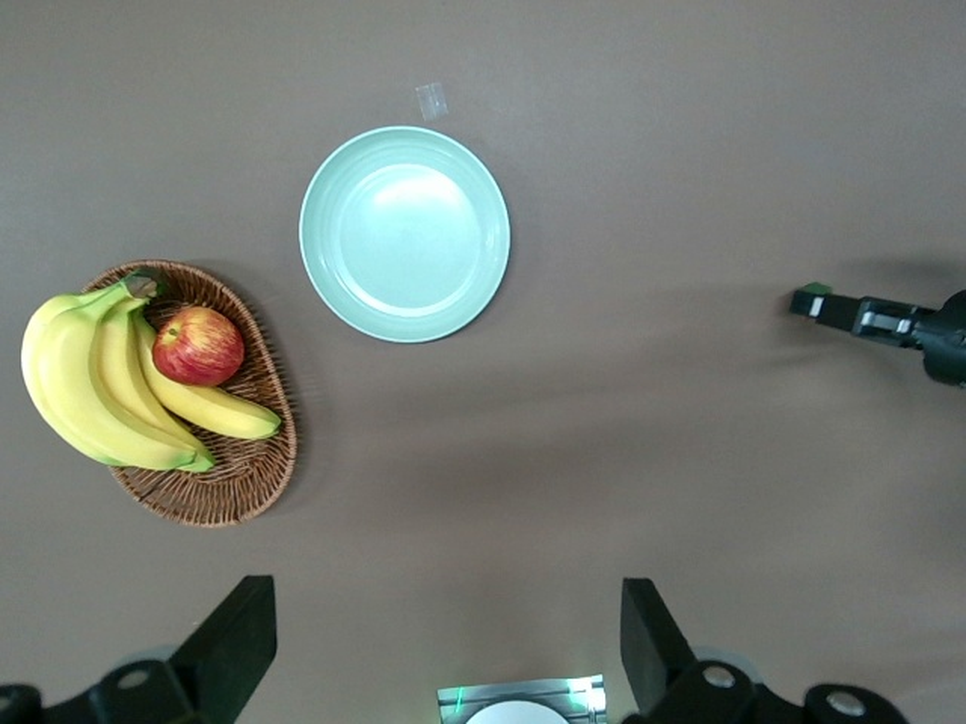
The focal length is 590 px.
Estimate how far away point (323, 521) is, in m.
0.635
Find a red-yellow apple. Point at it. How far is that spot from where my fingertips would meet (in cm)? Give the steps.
Where the fingertips would meet: at (451, 589), depth: about 16.4 cm
Red-yellow apple: at (199, 347), depth: about 52.1 cm
Forward = object depth - fingertip depth = 52.1 - 16.4 = 35.7 cm
Right of the fingertips: about -24.7 cm
Down from the fingertips: about -8.1 cm
Straight-line distance = sqrt(forward^2 + right^2 + down^2) = sqrt(35.7^2 + (-24.7)^2 + (-8.1)^2) = 44.2 cm
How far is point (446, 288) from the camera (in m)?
0.567
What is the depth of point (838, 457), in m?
0.600
